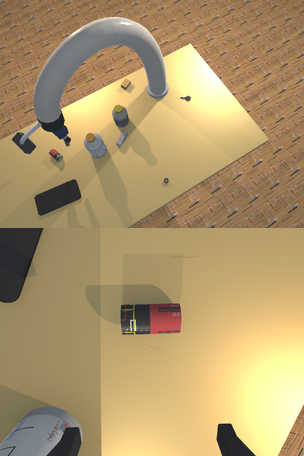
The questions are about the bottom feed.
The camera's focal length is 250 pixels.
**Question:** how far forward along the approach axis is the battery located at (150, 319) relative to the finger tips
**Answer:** approx. 0.083m

